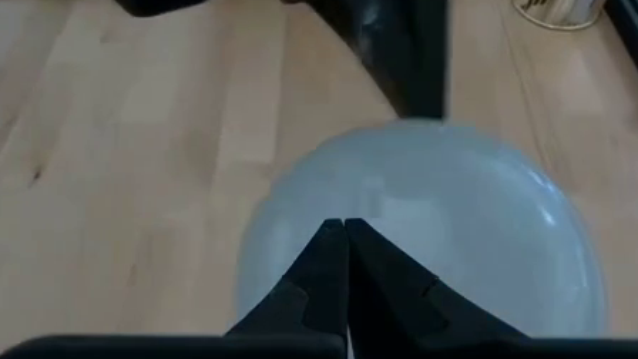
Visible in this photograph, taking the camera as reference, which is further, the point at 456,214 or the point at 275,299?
the point at 456,214

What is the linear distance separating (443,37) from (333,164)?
54mm

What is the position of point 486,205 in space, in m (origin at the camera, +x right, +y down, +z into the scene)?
(0.049, 0.008, 0.139)

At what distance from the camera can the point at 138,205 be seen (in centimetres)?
32.0

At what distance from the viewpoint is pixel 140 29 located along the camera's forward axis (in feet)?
1.374

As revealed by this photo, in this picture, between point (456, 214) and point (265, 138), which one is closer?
point (456, 214)

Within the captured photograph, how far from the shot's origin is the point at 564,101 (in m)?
0.372

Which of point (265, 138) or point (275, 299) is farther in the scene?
point (265, 138)

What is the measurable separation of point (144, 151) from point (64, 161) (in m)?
0.060

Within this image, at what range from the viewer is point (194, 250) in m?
0.303

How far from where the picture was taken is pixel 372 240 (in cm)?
9.4

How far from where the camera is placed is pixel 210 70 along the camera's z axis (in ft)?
1.281

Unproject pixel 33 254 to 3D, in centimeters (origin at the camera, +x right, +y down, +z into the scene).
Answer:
(-18.9, 5.0, 30.0)

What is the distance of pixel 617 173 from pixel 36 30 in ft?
1.656

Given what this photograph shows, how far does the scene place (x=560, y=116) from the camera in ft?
1.192

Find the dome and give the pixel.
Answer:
(422,227)

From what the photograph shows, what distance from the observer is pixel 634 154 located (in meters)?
0.344

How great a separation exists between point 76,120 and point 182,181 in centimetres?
11.3
